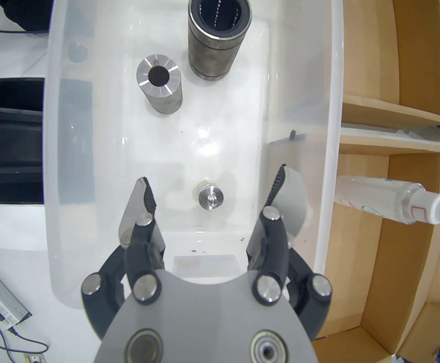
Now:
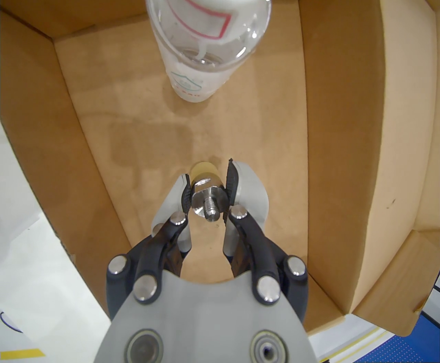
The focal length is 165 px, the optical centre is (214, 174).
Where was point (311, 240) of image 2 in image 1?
[370, 300]
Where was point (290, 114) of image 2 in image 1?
[375, 215]
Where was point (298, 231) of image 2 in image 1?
[362, 292]
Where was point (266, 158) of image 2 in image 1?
[358, 239]
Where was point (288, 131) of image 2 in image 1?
[372, 225]
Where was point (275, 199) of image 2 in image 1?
[356, 267]
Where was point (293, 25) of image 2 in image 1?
[385, 168]
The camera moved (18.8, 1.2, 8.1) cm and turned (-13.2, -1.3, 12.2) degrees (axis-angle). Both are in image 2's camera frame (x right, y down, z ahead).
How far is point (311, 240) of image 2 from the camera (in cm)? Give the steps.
Match in image 1: (370, 300)
Lens distortion: too large to triangulate
Depth by eye ≈ 19.7 cm
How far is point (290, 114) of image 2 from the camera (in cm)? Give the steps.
Match in image 1: (375, 215)
Lens distortion: too large to triangulate
Depth by eye ≈ 15.4 cm
